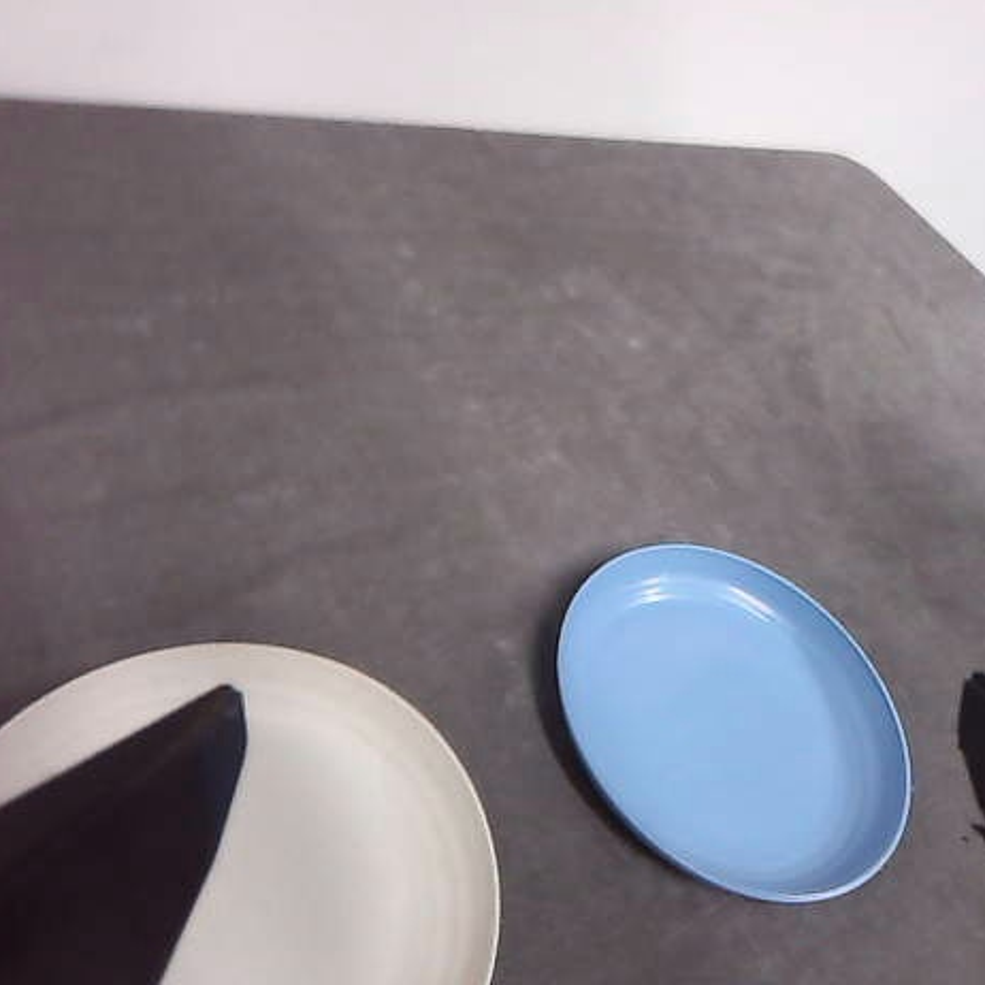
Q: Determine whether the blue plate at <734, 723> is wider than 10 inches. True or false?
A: false
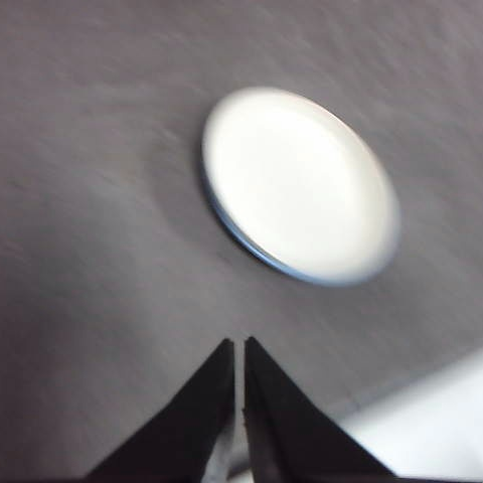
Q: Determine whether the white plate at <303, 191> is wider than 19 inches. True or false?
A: false
